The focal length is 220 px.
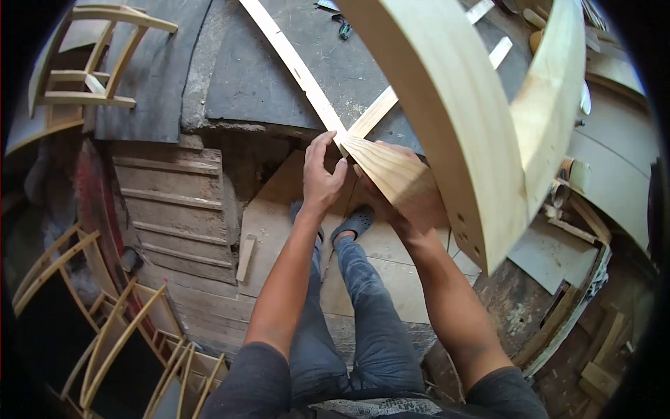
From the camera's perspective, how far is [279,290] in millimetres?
325

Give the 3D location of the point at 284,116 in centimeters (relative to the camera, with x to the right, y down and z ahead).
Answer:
(-13.9, -26.8, 55.2)

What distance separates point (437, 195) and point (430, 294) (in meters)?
0.215

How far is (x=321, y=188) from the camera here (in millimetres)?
355

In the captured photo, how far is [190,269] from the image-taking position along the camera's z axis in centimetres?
102.3

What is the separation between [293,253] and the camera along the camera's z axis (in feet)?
1.139

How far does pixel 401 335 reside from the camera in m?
0.487

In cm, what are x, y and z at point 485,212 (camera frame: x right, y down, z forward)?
(7.7, 0.0, 9.1)

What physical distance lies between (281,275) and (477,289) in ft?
4.767

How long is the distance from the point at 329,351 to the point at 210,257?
813 mm

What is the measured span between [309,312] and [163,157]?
75.1 centimetres

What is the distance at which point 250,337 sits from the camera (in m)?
0.285

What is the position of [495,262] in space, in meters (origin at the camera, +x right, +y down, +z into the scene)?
(0.101, 0.031, 0.107)

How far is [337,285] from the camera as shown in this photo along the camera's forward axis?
1169 millimetres

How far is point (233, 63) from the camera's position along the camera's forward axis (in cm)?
46.8

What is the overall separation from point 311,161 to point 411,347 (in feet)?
1.652

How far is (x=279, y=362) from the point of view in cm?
23.5
